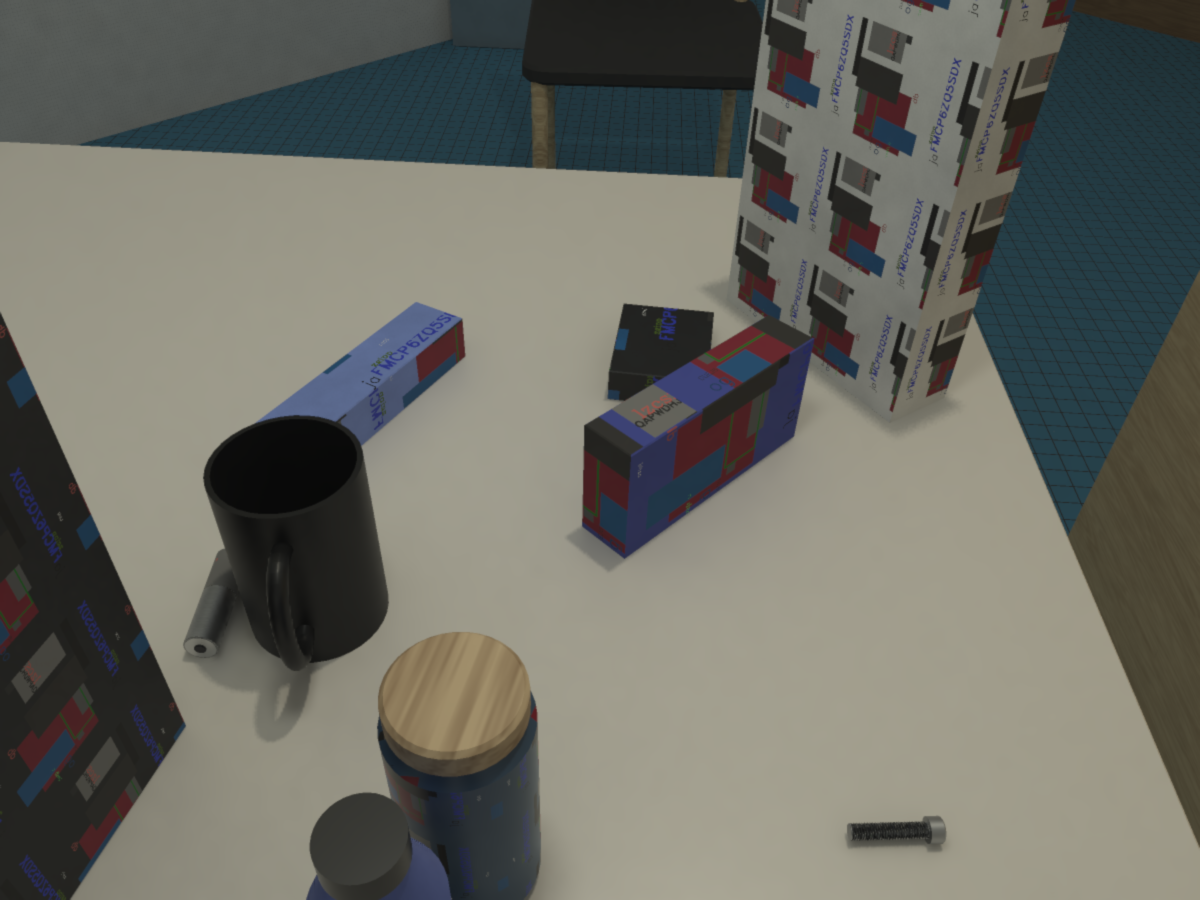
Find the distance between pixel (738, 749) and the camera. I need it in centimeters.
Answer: 49.5
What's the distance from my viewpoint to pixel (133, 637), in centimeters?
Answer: 43.9
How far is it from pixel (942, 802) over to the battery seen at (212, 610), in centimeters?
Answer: 39.3
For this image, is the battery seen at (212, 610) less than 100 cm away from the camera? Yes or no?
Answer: Yes
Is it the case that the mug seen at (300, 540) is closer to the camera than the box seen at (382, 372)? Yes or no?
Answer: Yes
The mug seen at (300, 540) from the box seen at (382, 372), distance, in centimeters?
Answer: 22.1
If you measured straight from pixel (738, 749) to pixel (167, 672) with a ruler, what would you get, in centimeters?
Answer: 30.5
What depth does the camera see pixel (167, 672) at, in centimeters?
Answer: 52.1
